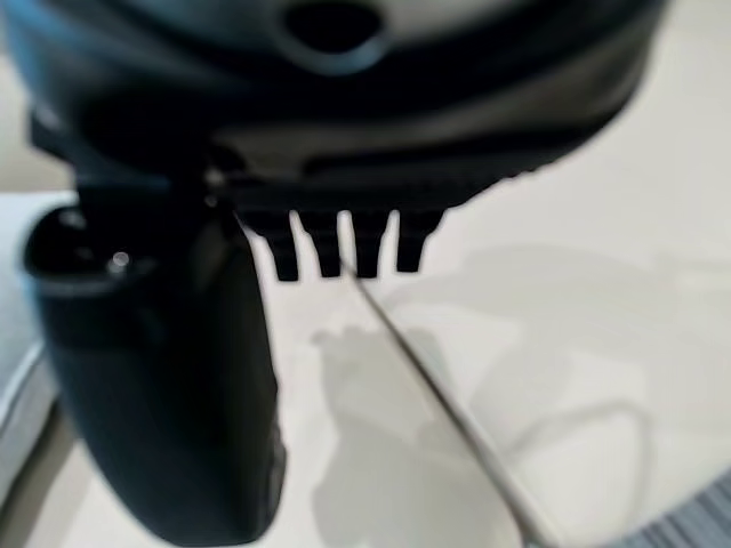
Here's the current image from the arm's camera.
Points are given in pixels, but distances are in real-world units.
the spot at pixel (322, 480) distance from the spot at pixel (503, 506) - 99 millimeters
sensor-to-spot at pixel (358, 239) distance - 119 millimeters
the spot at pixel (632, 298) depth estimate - 195 millimeters
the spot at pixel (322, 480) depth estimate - 203 millimeters
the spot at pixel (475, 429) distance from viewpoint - 189 millimeters
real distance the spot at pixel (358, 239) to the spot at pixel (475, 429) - 134 millimeters
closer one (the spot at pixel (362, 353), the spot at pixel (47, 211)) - the spot at pixel (47, 211)
